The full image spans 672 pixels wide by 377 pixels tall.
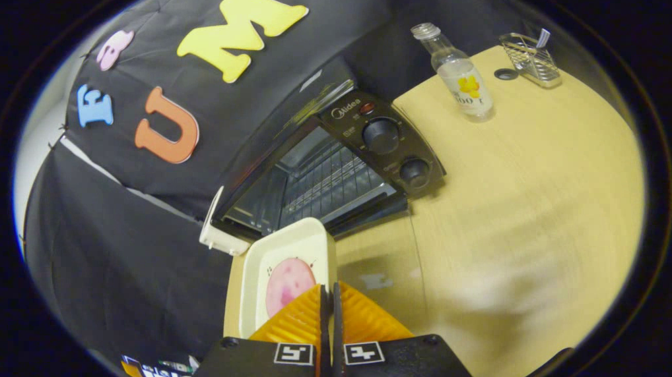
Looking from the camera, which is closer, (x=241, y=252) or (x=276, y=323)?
(x=276, y=323)

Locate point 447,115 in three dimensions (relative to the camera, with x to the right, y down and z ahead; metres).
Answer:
(0.209, -0.157, 0.334)

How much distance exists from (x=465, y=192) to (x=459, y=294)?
14.8cm

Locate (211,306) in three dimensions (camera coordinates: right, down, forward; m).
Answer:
(-0.696, 0.739, 0.856)

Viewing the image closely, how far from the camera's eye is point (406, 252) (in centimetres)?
26.7

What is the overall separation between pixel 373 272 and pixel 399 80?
21.96 inches

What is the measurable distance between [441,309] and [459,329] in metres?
0.040

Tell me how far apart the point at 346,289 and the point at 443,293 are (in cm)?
15.4

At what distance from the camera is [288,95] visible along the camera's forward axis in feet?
1.844

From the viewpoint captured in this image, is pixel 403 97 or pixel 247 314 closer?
pixel 247 314

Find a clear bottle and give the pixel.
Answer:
(460,76)

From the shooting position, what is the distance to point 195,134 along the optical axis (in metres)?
0.597

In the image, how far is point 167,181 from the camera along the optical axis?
65.4 cm

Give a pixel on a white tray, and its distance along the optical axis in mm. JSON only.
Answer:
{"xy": [282, 253], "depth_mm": 216}

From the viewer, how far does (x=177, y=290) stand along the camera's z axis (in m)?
0.768

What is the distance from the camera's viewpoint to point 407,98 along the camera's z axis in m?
0.448

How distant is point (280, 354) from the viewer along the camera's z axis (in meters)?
0.054

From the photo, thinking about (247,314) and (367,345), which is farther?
(247,314)

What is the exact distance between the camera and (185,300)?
0.774 meters
